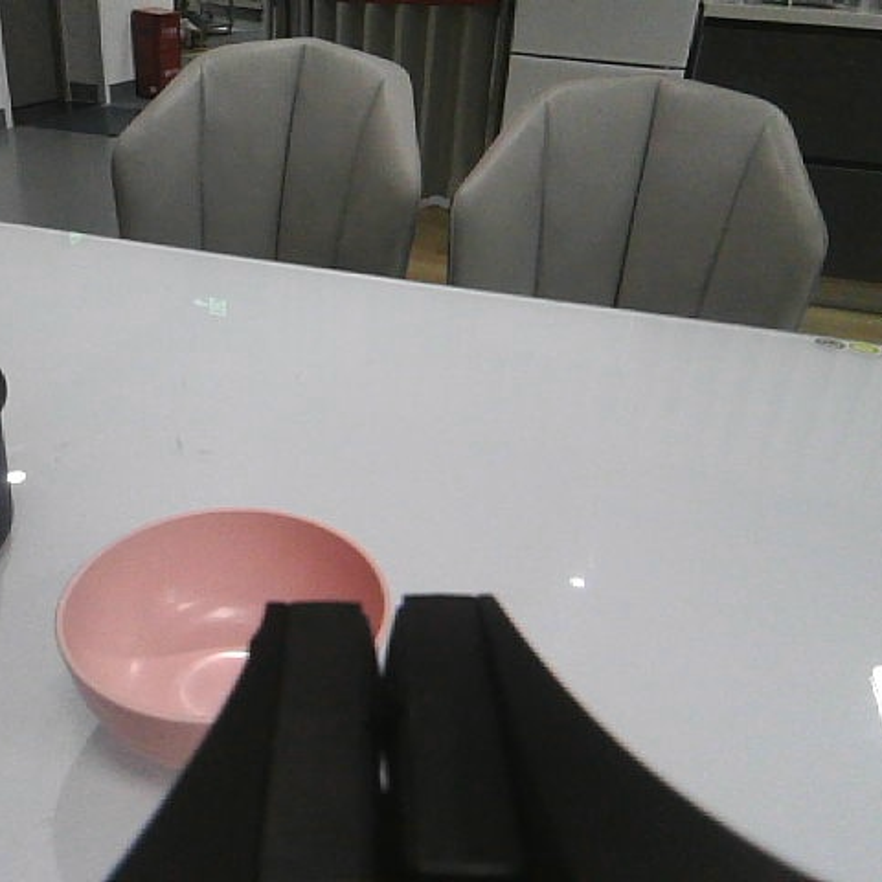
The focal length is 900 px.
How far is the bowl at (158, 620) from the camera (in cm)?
39.6
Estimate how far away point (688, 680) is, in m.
0.43
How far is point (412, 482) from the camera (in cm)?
57.7
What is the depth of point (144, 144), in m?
1.36
